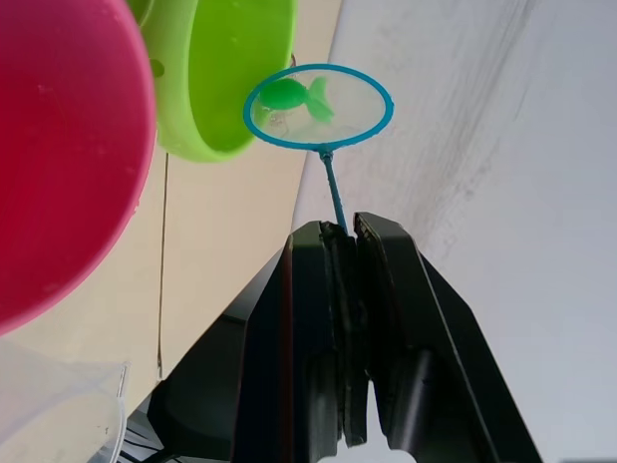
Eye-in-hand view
[request] What depth does the camera see the spot at (400, 30) at? I need it in inches.
[reply] 22.0in.
[request] At what distance from the camera does the spot at (275, 105) appear? I need it in inches.
[reply] 8.1in.
[request] camera to the spot at (159, 343) distance pls
I need it in inches.
[reply] 15.2in.
[request] Is the spot at (436, 63) more distant from the camera than 54in?
[reply] Nope.
[request] How much distance separates the camera from the spot at (424, 265)? I need it in inches.
[reply] 2.7in.
[request] dist the spot at (550, 66) to the spot at (392, 64)? I need it in inches.
[reply] 8.3in.
[request] Work out how far the spot at (550, 66) is from the camera's viewpoint. I need it in inches.
[reply] 20.0in.
